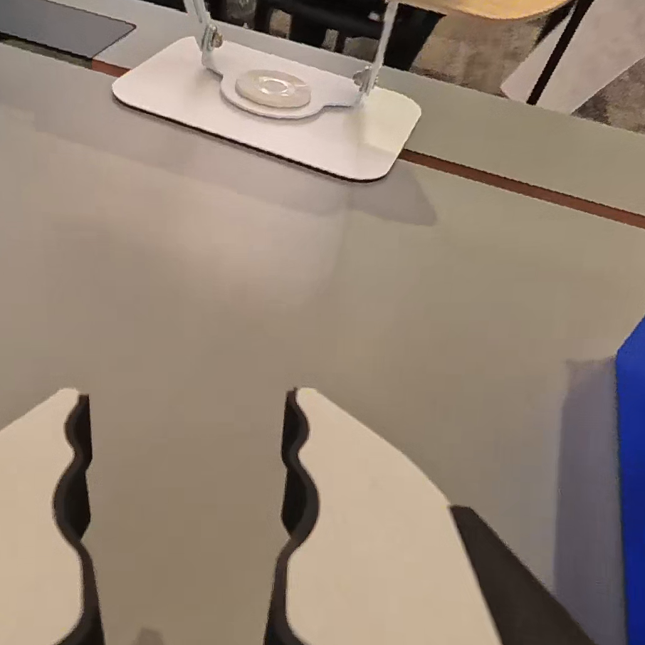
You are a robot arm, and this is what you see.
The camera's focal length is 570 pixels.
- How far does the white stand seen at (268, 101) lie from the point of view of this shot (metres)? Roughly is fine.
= 0.49
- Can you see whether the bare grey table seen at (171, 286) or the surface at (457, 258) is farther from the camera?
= surface at (457, 258)
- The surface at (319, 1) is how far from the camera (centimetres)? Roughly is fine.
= 183
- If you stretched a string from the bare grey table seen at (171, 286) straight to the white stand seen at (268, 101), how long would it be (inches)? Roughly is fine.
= 9
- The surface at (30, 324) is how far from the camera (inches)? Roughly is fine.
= 10
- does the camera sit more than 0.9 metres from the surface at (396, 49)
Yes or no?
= Yes
